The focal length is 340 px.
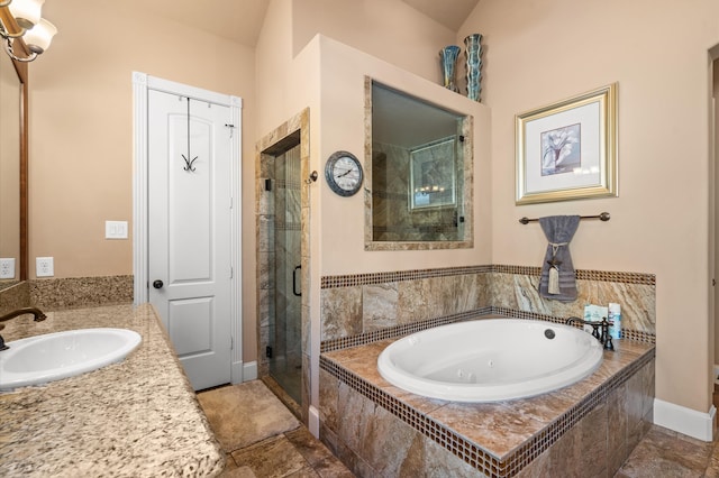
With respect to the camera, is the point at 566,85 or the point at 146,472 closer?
the point at 146,472

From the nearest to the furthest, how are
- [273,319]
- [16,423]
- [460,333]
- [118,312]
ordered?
1. [16,423]
2. [118,312]
3. [460,333]
4. [273,319]

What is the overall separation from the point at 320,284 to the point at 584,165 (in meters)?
2.08

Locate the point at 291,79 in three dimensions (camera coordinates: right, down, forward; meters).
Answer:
(-0.47, -1.11, 2.34)

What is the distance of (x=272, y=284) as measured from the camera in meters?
2.88

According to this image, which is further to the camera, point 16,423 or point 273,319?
point 273,319

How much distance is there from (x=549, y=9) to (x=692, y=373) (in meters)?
2.71

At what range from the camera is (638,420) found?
76.2 inches

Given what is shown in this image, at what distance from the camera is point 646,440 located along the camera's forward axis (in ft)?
6.49

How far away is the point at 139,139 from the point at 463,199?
2527 millimetres

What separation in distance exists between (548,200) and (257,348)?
267 centimetres

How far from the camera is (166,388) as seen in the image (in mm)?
831

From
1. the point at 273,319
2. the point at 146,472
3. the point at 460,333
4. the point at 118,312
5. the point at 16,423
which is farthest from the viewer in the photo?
the point at 273,319

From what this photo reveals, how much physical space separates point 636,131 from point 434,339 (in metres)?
1.90

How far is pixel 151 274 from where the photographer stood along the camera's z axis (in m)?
2.46

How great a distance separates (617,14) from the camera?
7.51 feet

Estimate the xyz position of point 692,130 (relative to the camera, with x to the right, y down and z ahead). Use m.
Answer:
(1.98, -0.64, 2.00)

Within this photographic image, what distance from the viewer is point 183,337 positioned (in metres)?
2.60

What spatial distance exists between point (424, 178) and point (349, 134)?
802 millimetres

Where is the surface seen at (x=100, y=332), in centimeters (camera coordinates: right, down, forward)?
(-101, 36, 131)

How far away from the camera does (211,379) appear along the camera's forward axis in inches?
107

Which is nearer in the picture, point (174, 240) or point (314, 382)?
point (314, 382)

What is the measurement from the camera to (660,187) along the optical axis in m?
2.12
